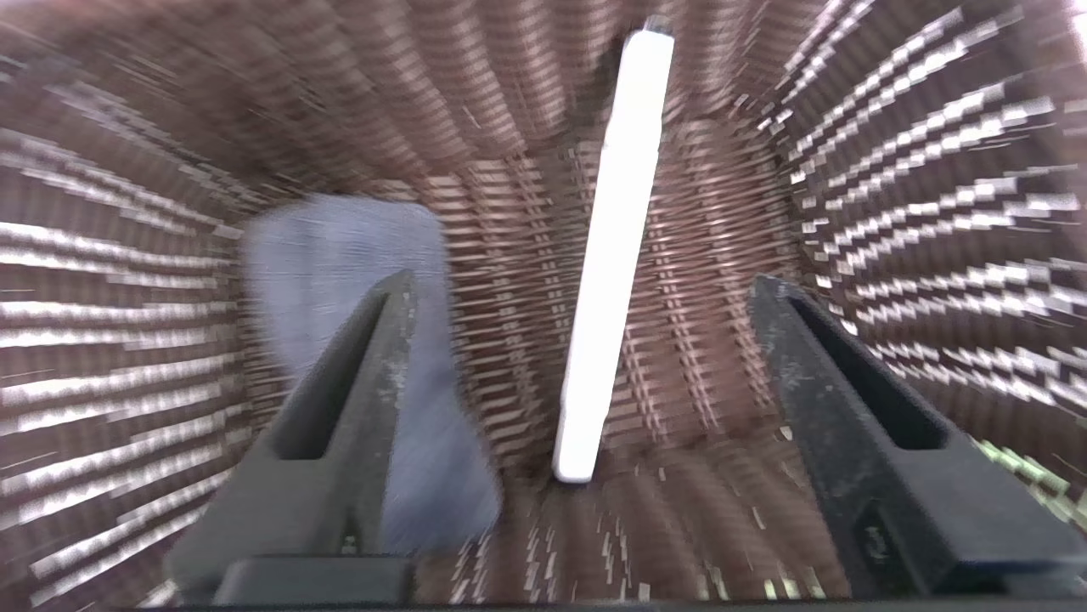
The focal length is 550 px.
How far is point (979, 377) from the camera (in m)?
0.16
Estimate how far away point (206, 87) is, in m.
0.17
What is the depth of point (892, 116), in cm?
17.2
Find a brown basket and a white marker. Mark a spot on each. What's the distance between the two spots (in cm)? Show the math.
Brown basket: pixel (198, 109), depth ≈ 18.0 cm
White marker: pixel (632, 137), depth ≈ 18.1 cm
Difference in the image plane ≈ 14.5 cm
Depth difference = 18.1 - 18.0 = 0.1 cm
Distance = √(difference in the image plane² + depth difference²) = √(14.5² + 0.1²) = 14.5 cm
